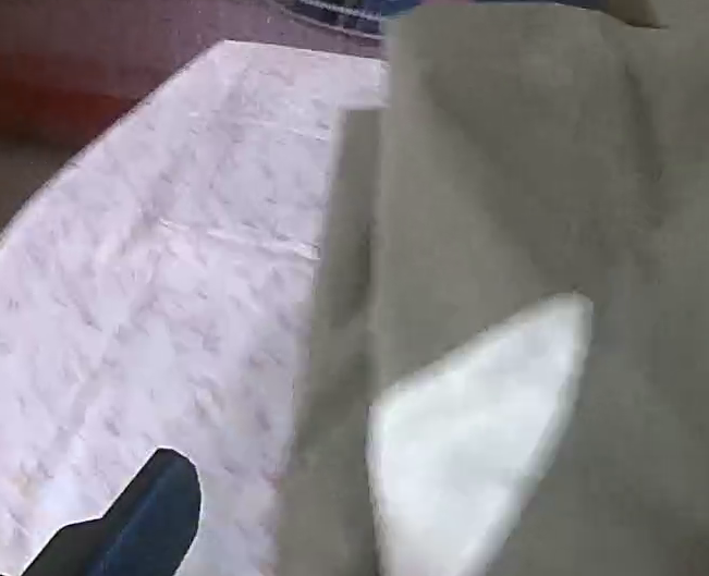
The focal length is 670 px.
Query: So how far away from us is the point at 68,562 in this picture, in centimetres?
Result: 7.8 cm
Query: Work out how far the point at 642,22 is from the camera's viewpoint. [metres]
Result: 2.222 m
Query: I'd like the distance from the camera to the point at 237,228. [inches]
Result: 11.2 in
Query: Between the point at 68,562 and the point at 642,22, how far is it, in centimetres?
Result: 262.4 cm
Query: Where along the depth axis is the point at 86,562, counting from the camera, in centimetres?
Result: 7.8 cm
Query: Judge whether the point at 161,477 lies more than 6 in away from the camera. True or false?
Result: false
